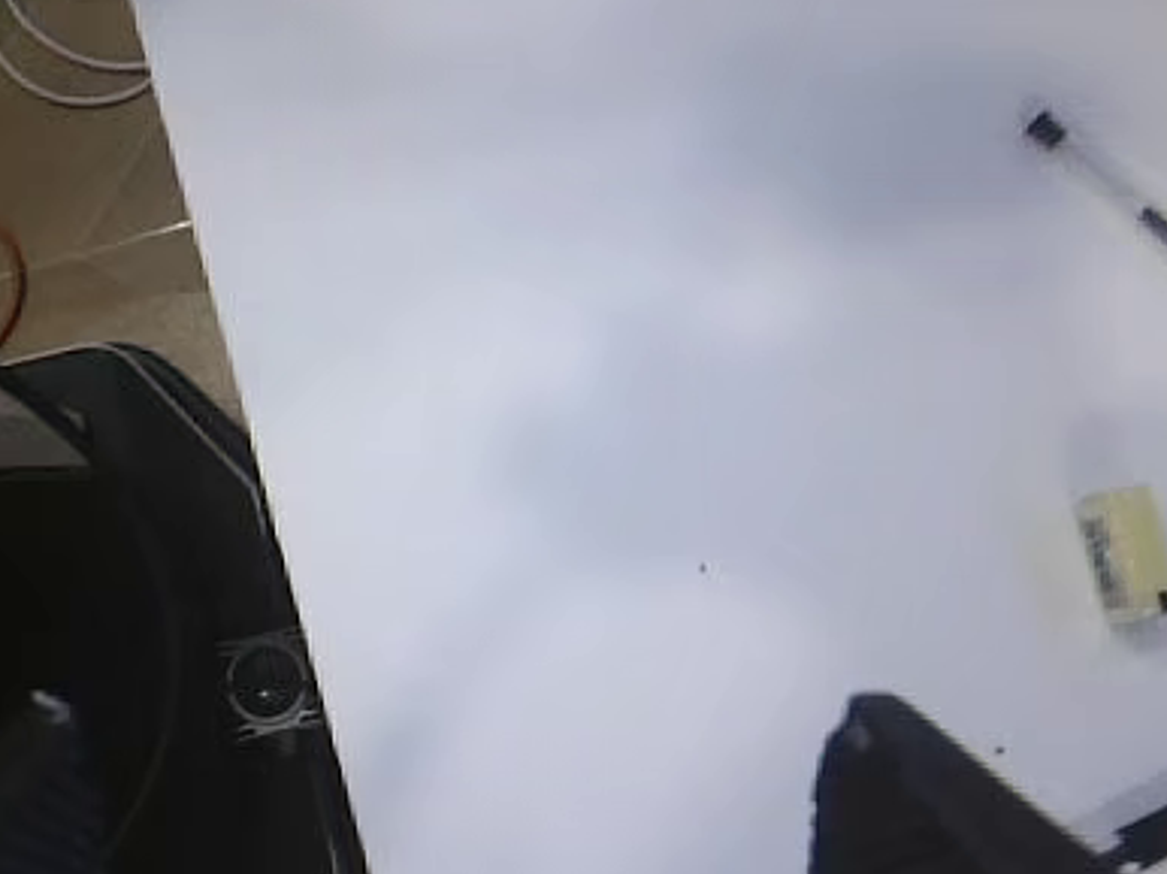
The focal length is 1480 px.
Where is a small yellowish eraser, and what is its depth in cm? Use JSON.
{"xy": [1126, 533], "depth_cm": 35.7}
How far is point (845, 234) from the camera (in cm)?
40.1
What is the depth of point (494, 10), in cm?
42.2
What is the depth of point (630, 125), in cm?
41.1
